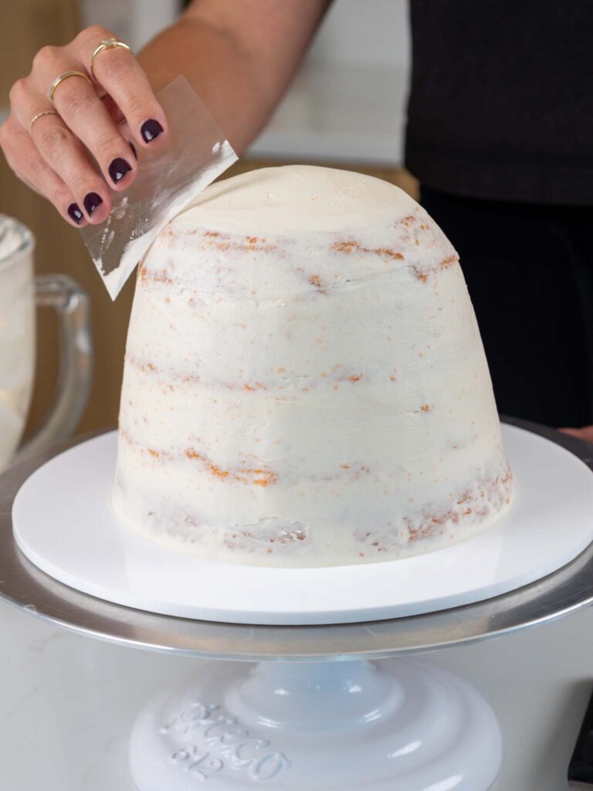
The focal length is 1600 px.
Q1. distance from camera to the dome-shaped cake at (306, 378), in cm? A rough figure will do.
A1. 72 centimetres

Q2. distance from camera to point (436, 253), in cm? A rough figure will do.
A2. 76 centimetres

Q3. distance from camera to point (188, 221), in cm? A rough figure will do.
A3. 76 centimetres

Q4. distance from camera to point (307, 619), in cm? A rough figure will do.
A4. 67 centimetres

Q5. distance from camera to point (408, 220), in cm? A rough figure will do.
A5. 76 centimetres

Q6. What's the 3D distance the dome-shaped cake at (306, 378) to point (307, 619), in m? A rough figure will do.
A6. 0.11 metres

